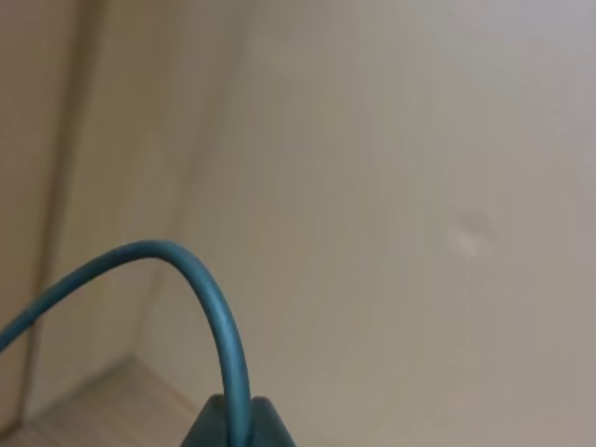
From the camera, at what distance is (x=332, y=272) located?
338 millimetres

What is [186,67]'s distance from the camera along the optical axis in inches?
12.44

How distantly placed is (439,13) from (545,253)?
136 mm

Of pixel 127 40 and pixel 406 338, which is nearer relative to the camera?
pixel 127 40

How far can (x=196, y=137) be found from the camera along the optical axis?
347 millimetres

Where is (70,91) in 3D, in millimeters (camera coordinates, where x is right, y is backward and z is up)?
(-113, -246, 65)

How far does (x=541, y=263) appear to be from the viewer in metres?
0.285

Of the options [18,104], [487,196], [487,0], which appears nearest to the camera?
[18,104]

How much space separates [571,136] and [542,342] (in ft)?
0.369

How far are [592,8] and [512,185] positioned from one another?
87mm

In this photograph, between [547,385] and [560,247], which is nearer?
[560,247]

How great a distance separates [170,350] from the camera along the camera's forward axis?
404 millimetres

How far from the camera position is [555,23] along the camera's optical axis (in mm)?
256

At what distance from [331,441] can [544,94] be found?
0.264 metres

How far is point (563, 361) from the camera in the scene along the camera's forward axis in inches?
11.55

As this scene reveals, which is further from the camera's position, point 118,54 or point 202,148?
point 202,148

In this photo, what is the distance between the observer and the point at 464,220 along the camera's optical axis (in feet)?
0.971

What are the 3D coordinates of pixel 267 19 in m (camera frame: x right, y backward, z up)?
(-0.019, -0.316, 0.123)

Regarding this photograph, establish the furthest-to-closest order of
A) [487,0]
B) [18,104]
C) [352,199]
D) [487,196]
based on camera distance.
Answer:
[352,199]
[487,196]
[487,0]
[18,104]

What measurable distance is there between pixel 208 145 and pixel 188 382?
19.2 centimetres

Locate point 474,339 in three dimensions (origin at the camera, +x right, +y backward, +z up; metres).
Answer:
(0.102, -0.312, -0.068)

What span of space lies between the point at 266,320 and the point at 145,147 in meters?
0.147

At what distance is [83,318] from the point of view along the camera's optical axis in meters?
0.339
